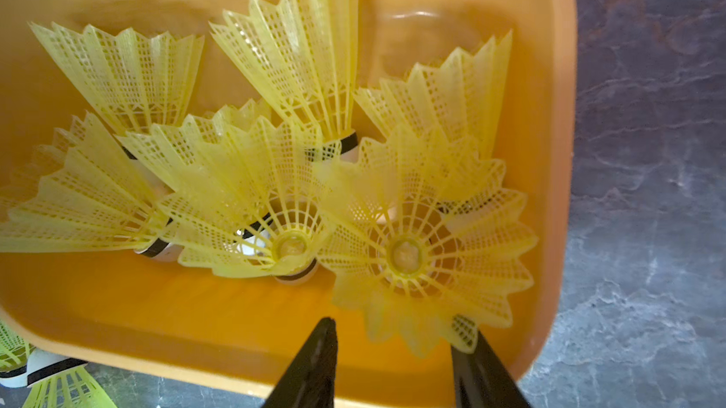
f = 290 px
the shallow orange-yellow plastic storage box located at (562, 96) side-to-side offset relative to the gripper = 4.6 cm right
the shallow orange-yellow plastic storage box located at (562, 96) vertical alignment error from the tool axis, hand camera = 6.9 cm up
tool tip to the shallow orange-yellow plastic storage box located at (562, 96) along axis = 1.8 cm
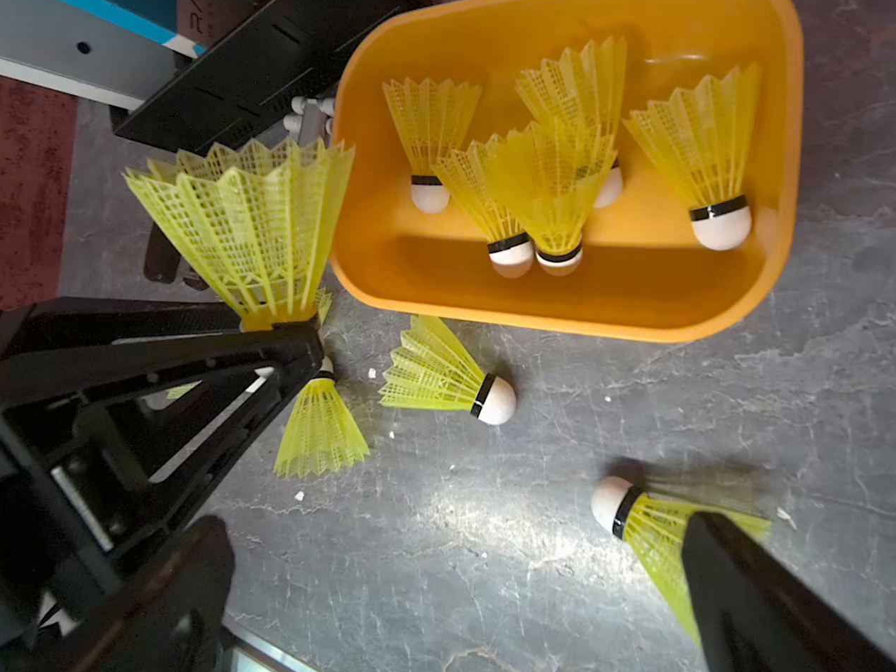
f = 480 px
the orange-yellow storage box located at (555, 317) side-to-side offset relative to the gripper = 4.8 cm right
tool tip to the orange-yellow storage box located at (555, 317) along axis = 14.0 cm
